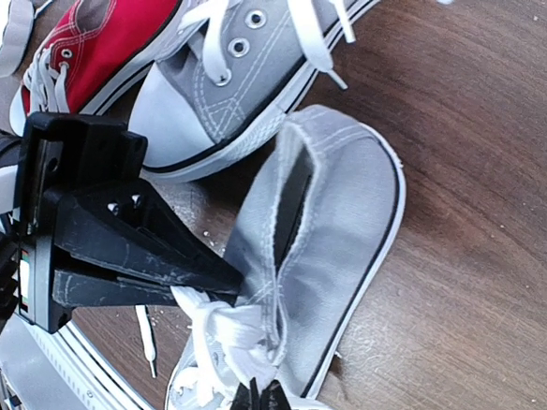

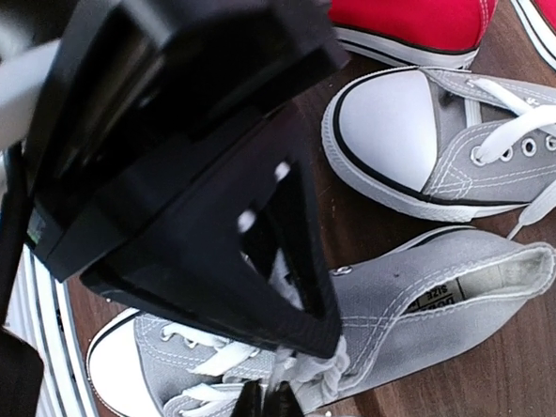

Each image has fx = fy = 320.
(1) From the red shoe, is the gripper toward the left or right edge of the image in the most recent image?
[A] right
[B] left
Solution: B
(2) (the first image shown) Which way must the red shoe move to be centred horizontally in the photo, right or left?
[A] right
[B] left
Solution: A
